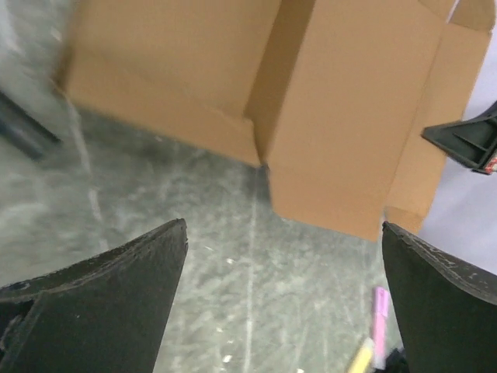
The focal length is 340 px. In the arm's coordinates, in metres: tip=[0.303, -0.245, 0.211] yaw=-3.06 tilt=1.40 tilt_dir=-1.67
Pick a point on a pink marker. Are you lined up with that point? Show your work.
Pink marker: at (381, 294)
Spot straight below the gripper: (112, 276)
Error right in the picture ≈ 0.403 m
Error up in the picture ≈ 0.025 m, ignoring height (the point only appears below the landing spot because of the viewpoint)
Picture right, in the arm's axes = (cos(yaw), sin(yaw)) = (cos(-3.06), sin(-3.06)) = (-0.997, -0.082)
Picture up, in the arm's axes = (-sin(yaw), cos(yaw)) = (0.082, -0.997)
Move = error right × picture right + error up × picture up = 0.403 × (-0.997, -0.082) + 0.025 × (0.082, -0.997) = (-0.400, -0.058) m
Goal = tip + move = (0.303, -0.245) + (-0.400, -0.058) = (-0.097, -0.303) m
Length of the move = √((-0.400)² + (-0.058)²) = 0.404 m
Lined up (within 0.02 m)? 0.404 ≥ 0.02, so no
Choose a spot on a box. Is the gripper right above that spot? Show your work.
Box: at (301, 85)
Spot straight below the gripper: (112, 276)
Error right in the picture ≈ 0.110 m
Error up in the picture ≈ 0.210 m
Picture right, in the arm's axes = (cos(yaw), sin(yaw)) = (cos(-3.06), sin(-3.06)) = (-0.997, -0.082)
Picture up, in the arm's axes = (-sin(yaw), cos(yaw)) = (0.082, -0.997)
Move = error right × picture right + error up × picture up = 0.110 × (-0.997, -0.082) + 0.210 × (0.082, -0.997) = (-0.092, -0.218) m
Goal = tip + move = (0.303, -0.245) + (-0.092, -0.218) = (0.211, -0.463) m
Length of the move = √((-0.092)² + (-0.218)²) = 0.237 m
Lined up (within 0.02 m)? 0.237 ≥ 0.02, so no
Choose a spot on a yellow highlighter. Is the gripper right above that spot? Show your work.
Yellow highlighter: at (363, 357)
Spot straight below the gripper: (112, 276)
Error right in the picture ≈ 0.350 m
Error up in the picture ≈ -0.066 m
Picture right, in the arm's axes = (cos(yaw), sin(yaw)) = (cos(-3.06), sin(-3.06)) = (-0.997, -0.082)
Picture up, in the arm's axes = (-sin(yaw), cos(yaw)) = (0.082, -0.997)
Move = error right × picture right + error up × picture up = 0.350 × (-0.997, -0.082) + (-0.066) × (0.082, -0.997) = (-0.354, 0.037) m
Goal = tip + move = (0.303, -0.245) + (-0.354, 0.037) = (-0.051, -0.208) m
Length of the move = √((-0.354)² + 0.037²) = 0.356 m
Lined up (within 0.02 m)? 0.356 ≥ 0.02, so no
